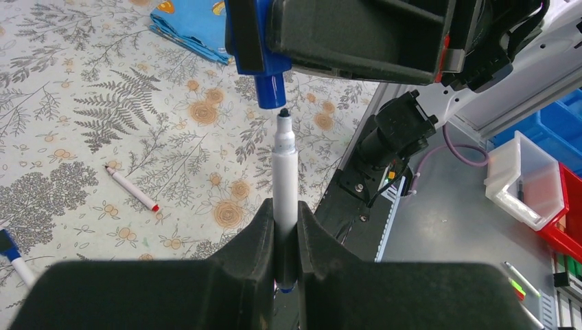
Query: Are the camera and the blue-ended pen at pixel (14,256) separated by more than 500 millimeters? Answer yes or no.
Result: no
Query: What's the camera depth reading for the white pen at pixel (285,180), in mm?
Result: 101
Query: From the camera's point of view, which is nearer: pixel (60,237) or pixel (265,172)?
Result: pixel (60,237)
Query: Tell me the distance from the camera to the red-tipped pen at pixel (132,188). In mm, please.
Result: 372
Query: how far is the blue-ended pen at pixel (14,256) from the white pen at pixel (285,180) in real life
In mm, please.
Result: 354
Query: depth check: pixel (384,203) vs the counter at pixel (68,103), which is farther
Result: pixel (384,203)
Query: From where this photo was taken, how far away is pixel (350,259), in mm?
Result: 78
